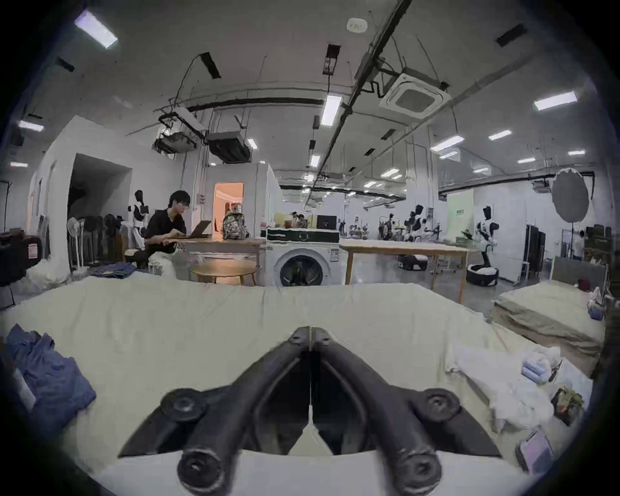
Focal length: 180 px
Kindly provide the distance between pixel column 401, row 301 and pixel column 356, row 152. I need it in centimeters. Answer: approximately 970.7 cm
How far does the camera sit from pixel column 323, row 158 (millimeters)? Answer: approximately 7094 mm
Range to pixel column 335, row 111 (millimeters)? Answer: approximately 3267 mm
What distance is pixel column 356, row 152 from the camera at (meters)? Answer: approximately 8.628 m
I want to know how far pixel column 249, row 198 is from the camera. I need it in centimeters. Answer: approximately 607.9 cm
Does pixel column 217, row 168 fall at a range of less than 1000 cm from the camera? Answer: yes
